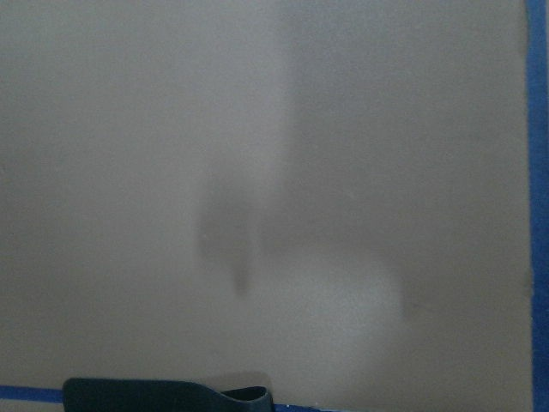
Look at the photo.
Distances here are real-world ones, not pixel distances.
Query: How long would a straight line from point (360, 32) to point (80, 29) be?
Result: ~0.174m.
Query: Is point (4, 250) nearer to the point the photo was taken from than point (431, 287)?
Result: No.
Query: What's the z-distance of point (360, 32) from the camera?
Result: ~0.217m.
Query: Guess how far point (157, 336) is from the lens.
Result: ~0.256m.
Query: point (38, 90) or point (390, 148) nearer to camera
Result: Point (390, 148).
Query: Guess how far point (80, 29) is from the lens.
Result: ~0.250m.
